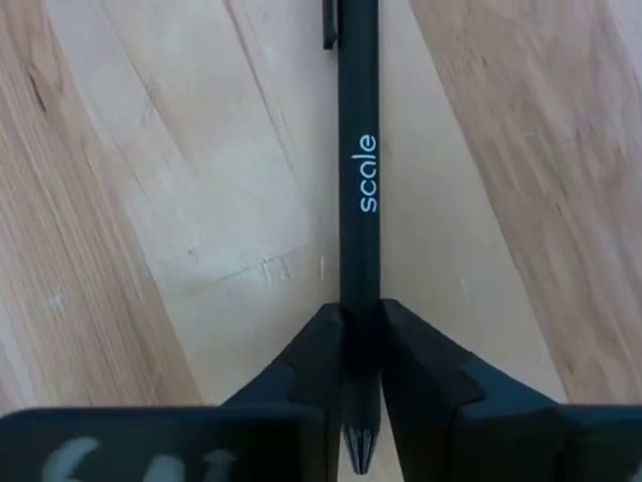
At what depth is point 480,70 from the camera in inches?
4.24

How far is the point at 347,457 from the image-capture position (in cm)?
10.6

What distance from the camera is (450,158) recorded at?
108mm

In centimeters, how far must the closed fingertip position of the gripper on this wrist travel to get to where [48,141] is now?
9.1

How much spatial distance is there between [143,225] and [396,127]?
2.67 inches

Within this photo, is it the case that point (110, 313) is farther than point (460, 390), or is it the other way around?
point (110, 313)

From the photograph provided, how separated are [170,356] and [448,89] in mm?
97

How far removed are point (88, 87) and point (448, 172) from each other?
0.093 meters

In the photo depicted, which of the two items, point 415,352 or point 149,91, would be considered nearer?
point 415,352

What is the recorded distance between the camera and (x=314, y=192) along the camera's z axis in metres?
0.108

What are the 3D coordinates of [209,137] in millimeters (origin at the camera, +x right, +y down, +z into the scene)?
(-28, -26, 109)

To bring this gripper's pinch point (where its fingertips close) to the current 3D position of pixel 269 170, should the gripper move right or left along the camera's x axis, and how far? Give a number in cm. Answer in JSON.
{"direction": "left", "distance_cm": 2.2}

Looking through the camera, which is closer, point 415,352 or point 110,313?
point 415,352

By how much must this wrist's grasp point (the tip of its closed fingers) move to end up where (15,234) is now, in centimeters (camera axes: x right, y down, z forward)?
(-8.8, -2.2, 0.0)

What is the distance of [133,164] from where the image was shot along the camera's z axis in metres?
0.109

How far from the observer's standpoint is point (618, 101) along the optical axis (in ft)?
0.352

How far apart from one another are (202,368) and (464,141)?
8.7 centimetres

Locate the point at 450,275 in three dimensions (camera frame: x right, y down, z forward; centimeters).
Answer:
(3.2, 0.8, 10.8)

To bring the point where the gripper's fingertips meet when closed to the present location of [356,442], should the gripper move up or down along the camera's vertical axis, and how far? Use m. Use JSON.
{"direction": "down", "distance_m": 0.026}

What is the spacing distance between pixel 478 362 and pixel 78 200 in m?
0.100

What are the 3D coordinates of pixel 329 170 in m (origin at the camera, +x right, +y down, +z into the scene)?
(0.002, -0.017, 0.108)

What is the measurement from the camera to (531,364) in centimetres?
10.8

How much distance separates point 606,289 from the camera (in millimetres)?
107

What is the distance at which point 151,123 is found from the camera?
10.9 centimetres

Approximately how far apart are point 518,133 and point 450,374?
68mm
